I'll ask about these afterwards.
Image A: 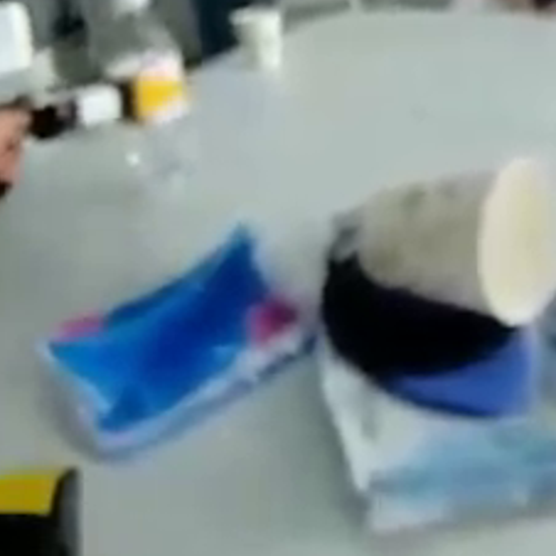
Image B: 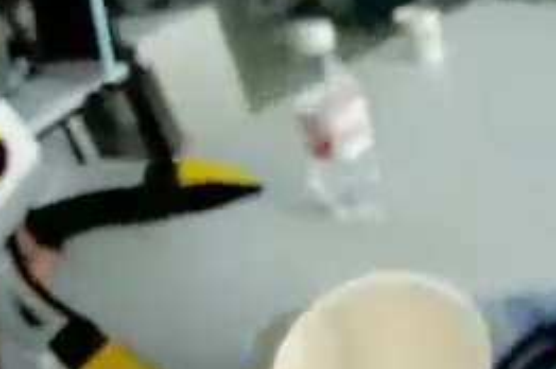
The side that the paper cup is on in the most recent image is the right.
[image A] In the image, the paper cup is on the right.
